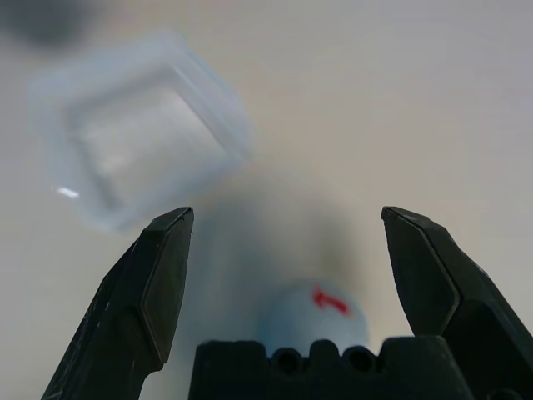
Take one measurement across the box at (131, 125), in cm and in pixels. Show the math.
Actual span: about 14.9 cm
Edges: (53, 166), (220, 79)
Span in pixels = sqrt((220 - 53)^2 + (166 - 79)^2) = 188 px
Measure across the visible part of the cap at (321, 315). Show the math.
Actual span: about 5.7 cm
Edges: (259, 324), (360, 311)
Span in pixels = sqrt((360 - 259)^2 + (324 - 311)^2) = 102 px
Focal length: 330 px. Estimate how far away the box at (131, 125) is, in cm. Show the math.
Distance = focal length * actual span / span in pixels = 330 * 14.9 / 188 = 26.2 cm
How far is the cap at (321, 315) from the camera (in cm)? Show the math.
Distance = focal length * actual span / span in pixels = 330 * 5.7 / 102 = 18.4 cm
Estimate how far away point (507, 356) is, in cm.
6.6
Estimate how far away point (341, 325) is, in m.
0.18
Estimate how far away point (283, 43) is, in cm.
31.1
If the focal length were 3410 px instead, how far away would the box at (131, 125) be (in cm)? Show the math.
Distance = focal length * actual span / span in pixels = 3410 * 14.9 / 188 = 270.3 cm
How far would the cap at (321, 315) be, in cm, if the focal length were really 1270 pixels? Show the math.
Distance = focal length * actual span / span in pixels = 1270 * 5.7 / 102 = 71.0 cm
